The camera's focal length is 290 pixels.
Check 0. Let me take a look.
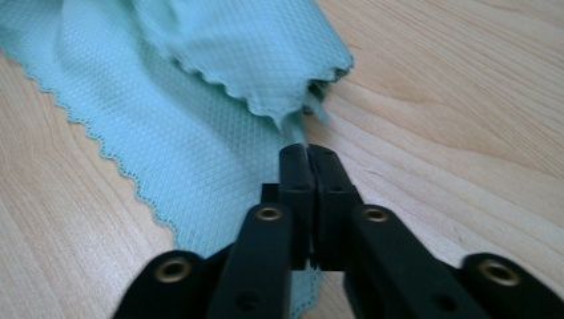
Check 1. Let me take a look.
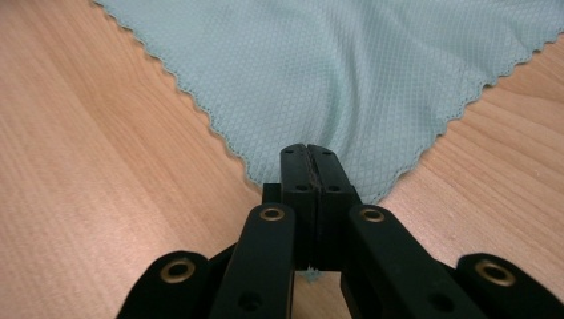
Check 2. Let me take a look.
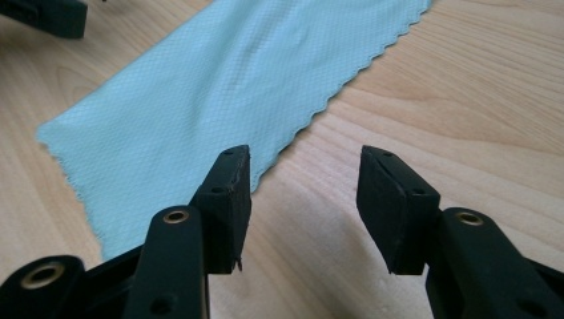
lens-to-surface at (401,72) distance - 16.0 cm
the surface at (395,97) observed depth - 15.1 cm
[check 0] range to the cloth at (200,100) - 12.5 cm
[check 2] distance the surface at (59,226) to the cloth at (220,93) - 10.1 cm
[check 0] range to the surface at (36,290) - 10.4 cm
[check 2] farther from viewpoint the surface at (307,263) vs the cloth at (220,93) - The cloth at (220,93)
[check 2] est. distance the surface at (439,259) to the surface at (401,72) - 12.3 cm
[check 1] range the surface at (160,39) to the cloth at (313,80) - 8.3 cm
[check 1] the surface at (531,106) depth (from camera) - 13.4 cm
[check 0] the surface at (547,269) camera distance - 10.8 cm
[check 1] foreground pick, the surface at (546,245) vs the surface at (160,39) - The surface at (546,245)
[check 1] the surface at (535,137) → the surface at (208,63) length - 15.4 cm
